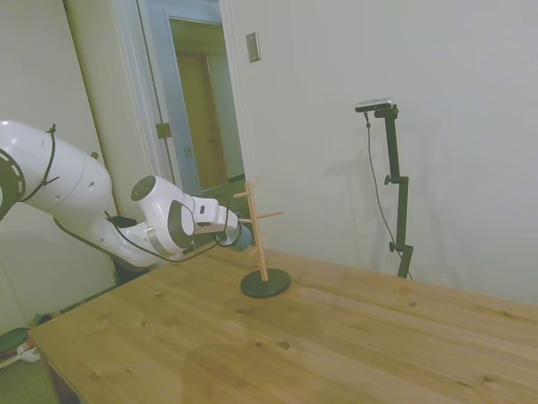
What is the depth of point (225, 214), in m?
0.828
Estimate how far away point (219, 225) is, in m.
0.855
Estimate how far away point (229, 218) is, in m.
0.837
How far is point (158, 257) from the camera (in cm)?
71.2
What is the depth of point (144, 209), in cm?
69.2
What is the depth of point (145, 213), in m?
0.692
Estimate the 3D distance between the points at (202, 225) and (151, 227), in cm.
14.6
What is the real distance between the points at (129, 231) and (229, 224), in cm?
23.6
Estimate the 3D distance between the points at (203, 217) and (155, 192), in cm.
14.2
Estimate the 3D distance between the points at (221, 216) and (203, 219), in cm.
4.8
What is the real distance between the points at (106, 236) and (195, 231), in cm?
25.1
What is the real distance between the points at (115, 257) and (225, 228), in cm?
27.1
